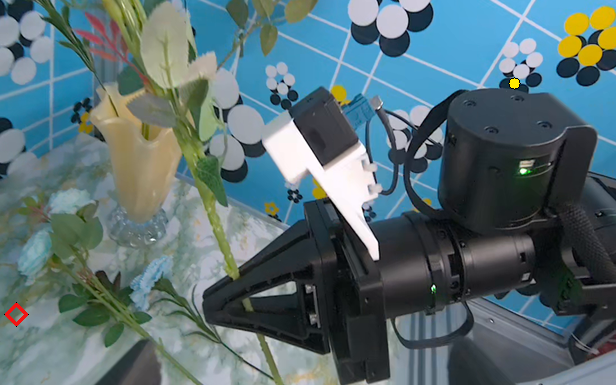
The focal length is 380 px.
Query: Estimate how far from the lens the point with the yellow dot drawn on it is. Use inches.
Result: Close to 22.2 inches.
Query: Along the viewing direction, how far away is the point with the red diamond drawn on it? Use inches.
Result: The depth is 19.3 inches.
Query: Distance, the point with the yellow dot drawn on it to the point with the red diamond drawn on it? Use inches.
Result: Best guess: 29.4 inches.
